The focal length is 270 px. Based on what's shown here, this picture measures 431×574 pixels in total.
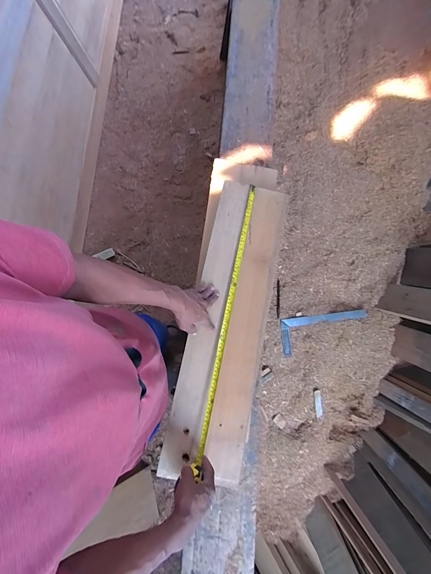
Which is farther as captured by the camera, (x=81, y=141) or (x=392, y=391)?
(x=81, y=141)

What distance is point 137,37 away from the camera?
1.70 meters

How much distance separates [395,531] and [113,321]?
1.04 meters

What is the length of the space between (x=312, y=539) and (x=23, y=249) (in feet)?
4.30

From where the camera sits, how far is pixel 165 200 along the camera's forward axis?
1517 millimetres

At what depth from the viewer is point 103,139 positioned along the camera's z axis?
1543 millimetres

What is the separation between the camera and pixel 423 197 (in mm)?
955

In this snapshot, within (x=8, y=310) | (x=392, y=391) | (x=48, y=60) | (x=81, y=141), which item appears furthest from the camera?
(x=81, y=141)

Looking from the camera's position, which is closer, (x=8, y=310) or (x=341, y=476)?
(x=8, y=310)

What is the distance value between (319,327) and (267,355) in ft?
0.68

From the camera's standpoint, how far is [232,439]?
2.162 feet

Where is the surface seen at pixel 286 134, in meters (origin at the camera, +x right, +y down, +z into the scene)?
(0.287, -0.625, 1.092)

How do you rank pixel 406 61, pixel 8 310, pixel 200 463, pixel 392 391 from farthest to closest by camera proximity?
pixel 406 61 > pixel 392 391 > pixel 200 463 > pixel 8 310

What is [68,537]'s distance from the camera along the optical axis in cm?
23.7

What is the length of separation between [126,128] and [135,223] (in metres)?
0.62

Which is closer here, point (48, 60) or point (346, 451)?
point (346, 451)

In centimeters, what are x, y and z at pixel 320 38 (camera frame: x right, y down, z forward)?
(43.4, -102.6, 110.4)

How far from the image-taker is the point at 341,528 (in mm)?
928

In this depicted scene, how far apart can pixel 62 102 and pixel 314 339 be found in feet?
5.00

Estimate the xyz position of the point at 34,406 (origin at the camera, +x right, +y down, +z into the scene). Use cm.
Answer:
(-15.5, 10.2, 22.7)

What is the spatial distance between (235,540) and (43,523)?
67.8cm

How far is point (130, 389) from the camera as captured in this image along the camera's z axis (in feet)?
1.21

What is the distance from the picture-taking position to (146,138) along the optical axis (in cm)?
158.3
